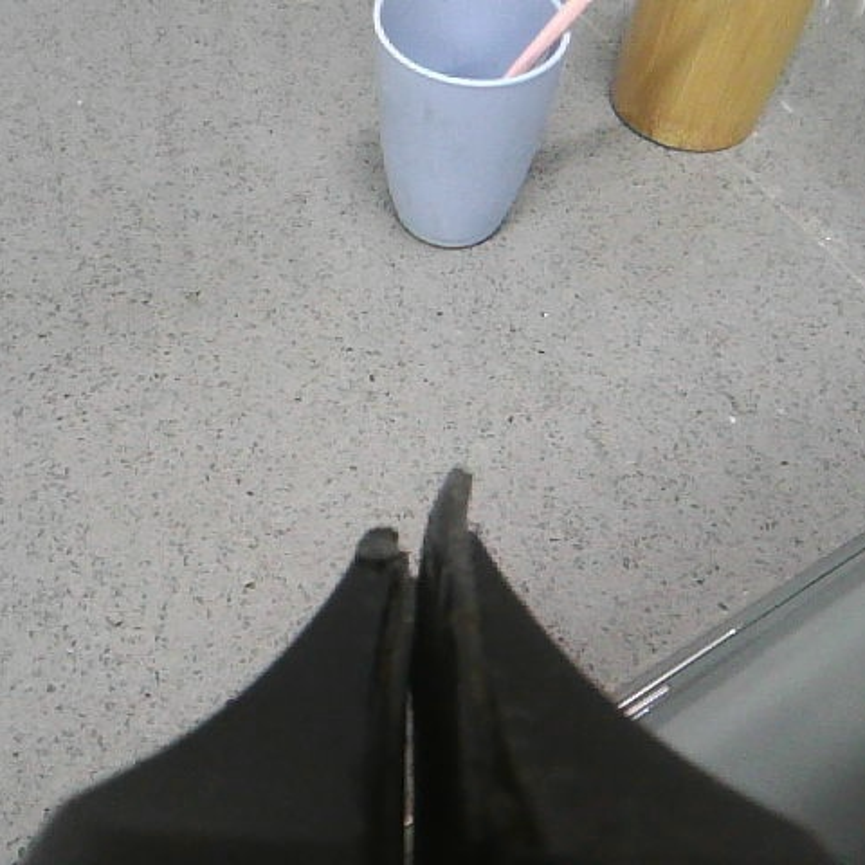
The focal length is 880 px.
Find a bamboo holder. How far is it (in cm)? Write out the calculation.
Position in the image: (700, 62)
Edges: (615, 75), (779, 75)
Size in the image = 779 - 615 = 164 px
True size ≈ 8.1 cm
Distance = focal length × true size / size in the image = 880 × 8.1 / 164 = 43.5 cm
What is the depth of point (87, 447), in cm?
35.4
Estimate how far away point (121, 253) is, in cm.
40.9
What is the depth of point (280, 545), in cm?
33.6
